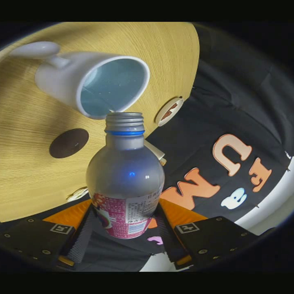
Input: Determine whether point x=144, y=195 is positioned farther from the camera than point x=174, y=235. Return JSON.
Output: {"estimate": true}
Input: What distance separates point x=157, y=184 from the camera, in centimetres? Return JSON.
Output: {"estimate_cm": 10.2}
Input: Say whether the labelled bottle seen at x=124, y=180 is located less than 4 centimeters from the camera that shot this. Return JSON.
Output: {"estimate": false}
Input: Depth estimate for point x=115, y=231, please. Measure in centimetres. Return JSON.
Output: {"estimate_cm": 11.1}
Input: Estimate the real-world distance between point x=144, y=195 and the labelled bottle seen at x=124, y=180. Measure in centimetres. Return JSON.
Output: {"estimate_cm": 2.2}
